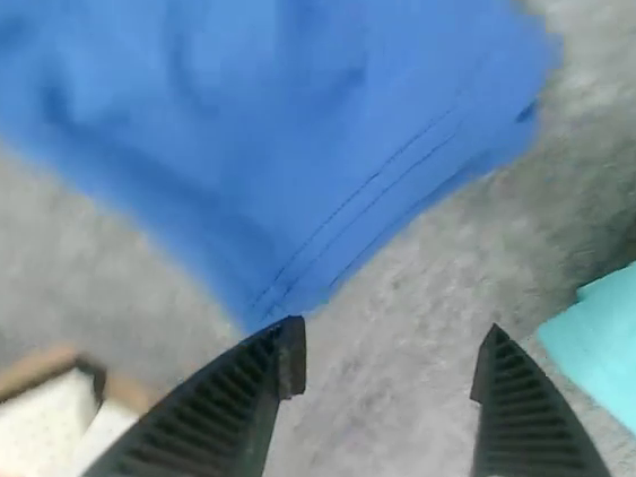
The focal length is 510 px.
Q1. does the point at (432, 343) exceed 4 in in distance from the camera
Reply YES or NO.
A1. YES

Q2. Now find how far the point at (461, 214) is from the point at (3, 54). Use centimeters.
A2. 17.7 cm

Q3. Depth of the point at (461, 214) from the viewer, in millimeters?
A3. 200 mm

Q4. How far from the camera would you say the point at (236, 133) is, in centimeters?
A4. 19.0 cm

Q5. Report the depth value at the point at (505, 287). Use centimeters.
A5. 21.1 cm

